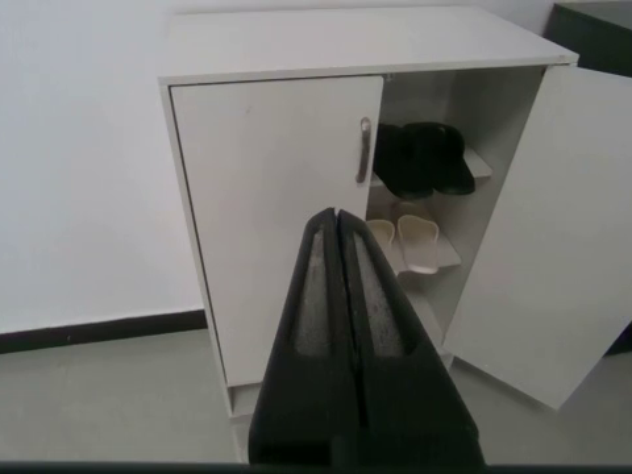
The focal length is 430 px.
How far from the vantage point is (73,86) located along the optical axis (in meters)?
0.697

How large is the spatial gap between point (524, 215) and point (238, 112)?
470 mm

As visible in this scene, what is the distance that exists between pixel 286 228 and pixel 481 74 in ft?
1.407

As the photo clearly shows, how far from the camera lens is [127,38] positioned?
2.208ft

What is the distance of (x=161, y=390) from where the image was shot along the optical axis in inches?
39.30

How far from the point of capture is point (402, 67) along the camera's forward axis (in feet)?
1.614

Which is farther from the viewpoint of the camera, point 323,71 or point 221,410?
point 221,410

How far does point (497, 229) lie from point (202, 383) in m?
0.741

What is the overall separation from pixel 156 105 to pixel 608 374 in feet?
4.054

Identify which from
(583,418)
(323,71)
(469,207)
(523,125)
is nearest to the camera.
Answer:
(323,71)

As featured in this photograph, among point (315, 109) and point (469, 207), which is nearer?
point (315, 109)

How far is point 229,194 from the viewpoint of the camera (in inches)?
21.85

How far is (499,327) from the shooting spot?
2.730 ft

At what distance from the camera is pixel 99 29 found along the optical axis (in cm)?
65.8

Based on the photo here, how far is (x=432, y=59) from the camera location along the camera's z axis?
0.500m

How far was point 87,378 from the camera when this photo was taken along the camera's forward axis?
39.73 inches

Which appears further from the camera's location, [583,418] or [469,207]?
[583,418]

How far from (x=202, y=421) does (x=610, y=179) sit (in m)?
0.895

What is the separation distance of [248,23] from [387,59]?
23.5 cm

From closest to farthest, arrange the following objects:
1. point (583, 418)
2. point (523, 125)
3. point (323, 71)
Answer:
1. point (323, 71)
2. point (523, 125)
3. point (583, 418)

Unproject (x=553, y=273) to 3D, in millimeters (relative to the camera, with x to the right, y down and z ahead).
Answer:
(388, 60, 715)

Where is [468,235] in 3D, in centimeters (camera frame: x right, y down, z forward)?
(28.6, -0.3, 82.3)

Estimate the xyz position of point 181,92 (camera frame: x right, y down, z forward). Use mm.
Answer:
(-146, -155, 460)
